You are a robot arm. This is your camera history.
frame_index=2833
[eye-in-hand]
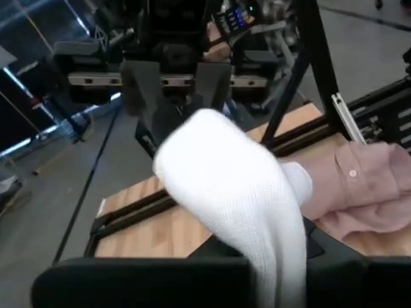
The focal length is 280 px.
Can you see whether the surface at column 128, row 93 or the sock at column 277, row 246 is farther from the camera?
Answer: surface at column 128, row 93
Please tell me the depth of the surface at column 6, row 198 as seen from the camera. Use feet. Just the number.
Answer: 12.8
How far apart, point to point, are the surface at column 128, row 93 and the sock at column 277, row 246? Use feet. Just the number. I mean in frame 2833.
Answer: 0.7
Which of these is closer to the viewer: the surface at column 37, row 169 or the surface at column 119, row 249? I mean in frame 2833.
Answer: surface at column 119, row 249
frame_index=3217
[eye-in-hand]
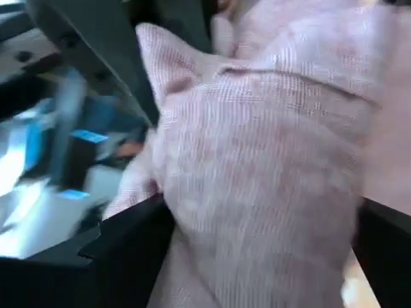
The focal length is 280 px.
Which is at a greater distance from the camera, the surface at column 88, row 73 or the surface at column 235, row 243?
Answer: surface at column 88, row 73
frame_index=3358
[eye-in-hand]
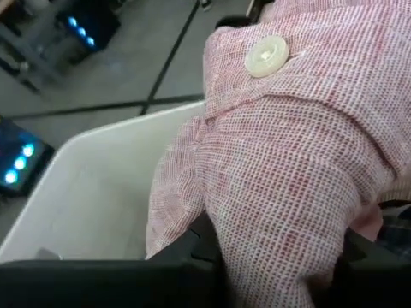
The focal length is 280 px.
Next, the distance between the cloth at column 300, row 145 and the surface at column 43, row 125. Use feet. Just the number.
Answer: 10.8
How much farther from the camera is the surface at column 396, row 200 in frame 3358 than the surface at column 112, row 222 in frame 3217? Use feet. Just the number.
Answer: 0.7
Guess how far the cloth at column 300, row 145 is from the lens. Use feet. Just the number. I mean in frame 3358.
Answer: 0.2
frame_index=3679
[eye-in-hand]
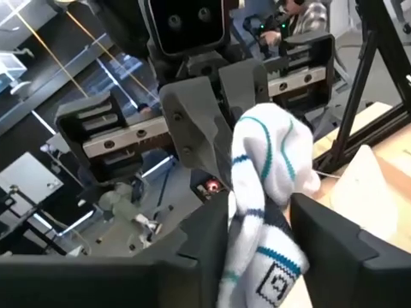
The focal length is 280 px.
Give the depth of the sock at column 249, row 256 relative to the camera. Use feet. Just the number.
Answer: 0.3
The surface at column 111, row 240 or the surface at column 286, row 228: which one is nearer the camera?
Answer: surface at column 286, row 228
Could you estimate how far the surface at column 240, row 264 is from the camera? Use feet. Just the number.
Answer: 0.3
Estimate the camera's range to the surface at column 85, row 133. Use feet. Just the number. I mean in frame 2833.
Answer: 14.1
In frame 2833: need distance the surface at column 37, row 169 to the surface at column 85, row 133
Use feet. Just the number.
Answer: 2.8
